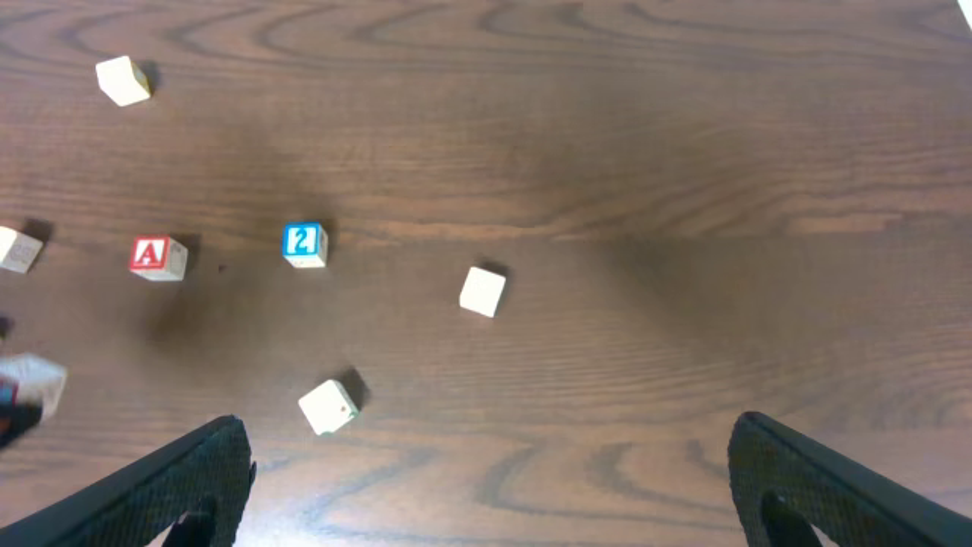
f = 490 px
### What's the camera's distance to the red-faced cube located at [160, 256]? Tell me briefly.
Estimated at 41.1 cm.

### Tell me the width of the blue-bordered block located at [306, 236] in the real world. Tell me briefly.
Somewhere near 3.6 cm.

